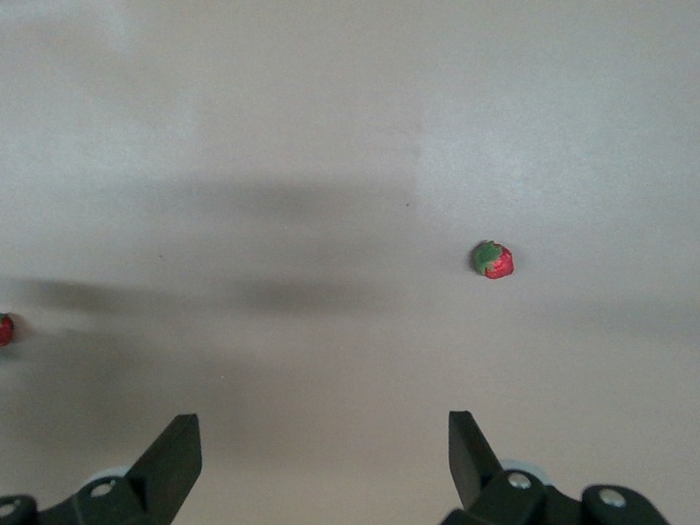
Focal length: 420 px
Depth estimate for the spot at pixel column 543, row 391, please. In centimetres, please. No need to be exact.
41
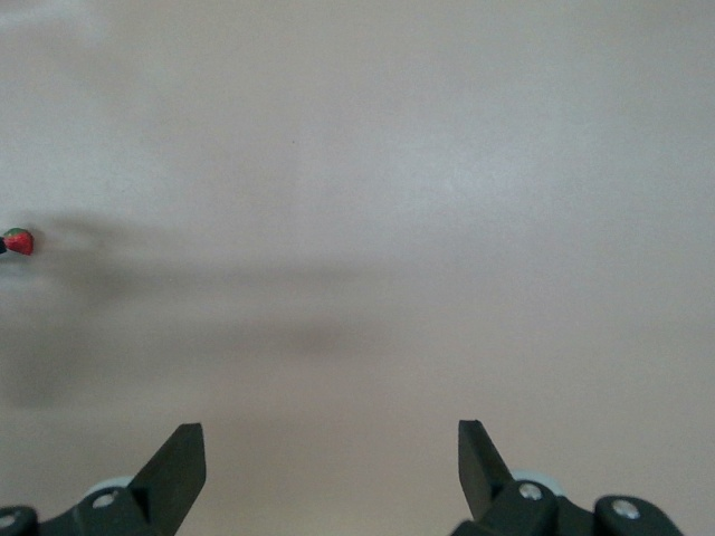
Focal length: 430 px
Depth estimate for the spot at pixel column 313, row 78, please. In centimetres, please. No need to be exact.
56
